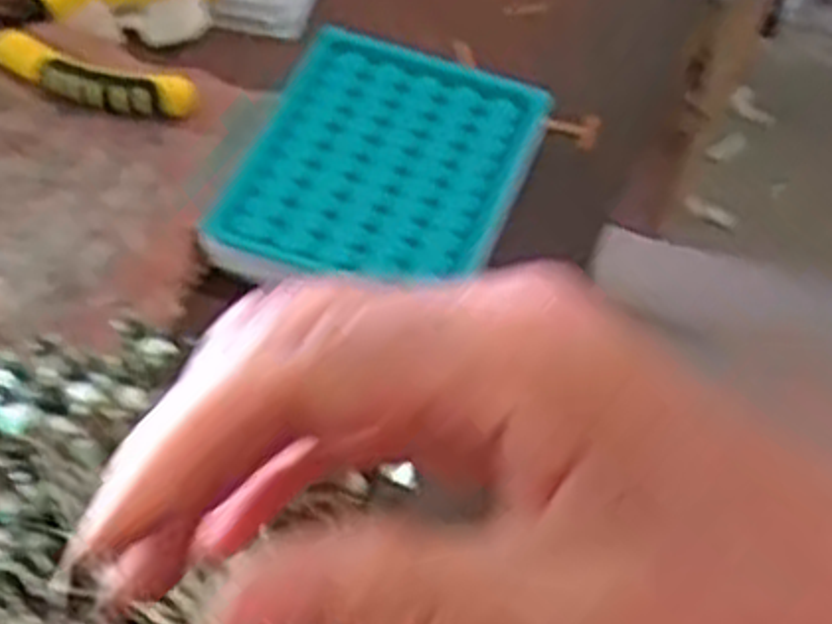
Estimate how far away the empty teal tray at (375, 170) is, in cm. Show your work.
Edges: (201, 247), (551, 99)
Physical span ≈ 13.9 cm
Span in the image = √((551 - 201)² + (247 - 99)²) = 380 px
Focal length ≈ 1360 px
Distance from the camera = focal length · physical span / span in the image = 1360 · 13.9 / 380 = 49.7 cm
